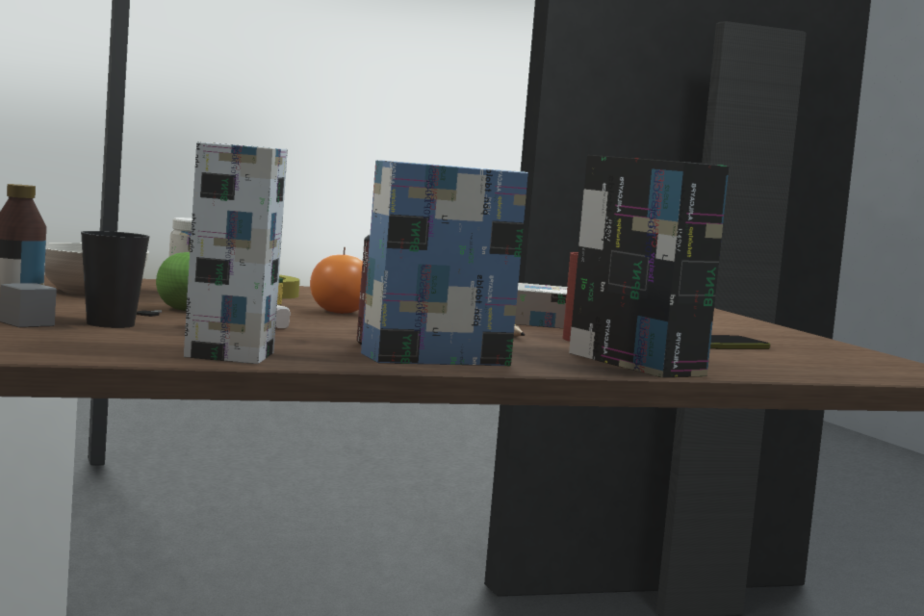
Question: How much is the distance from the bottle at (21,238) to the box at (443,264)? Answer in meters. Round it.
Answer: 0.5 m.

Question: Judging from the image, how far is the spot at pixel (406,442) from the spot at pixel (179,240)? Answer in meters. Round it.
Answer: 3.0 m.

Question: Range to the bottle at (21,238)? Answer in meters. Round it.
Answer: 1.5 m.

Question: For the log: distance between the spot at pixel (820,94) and the spot at pixel (267,251)? Answer in meters. Round it.
Answer: 2.3 m.

Question: I need to know: is the box at (443,264) over 3 m from the camera? (yes/no)
Answer: No.

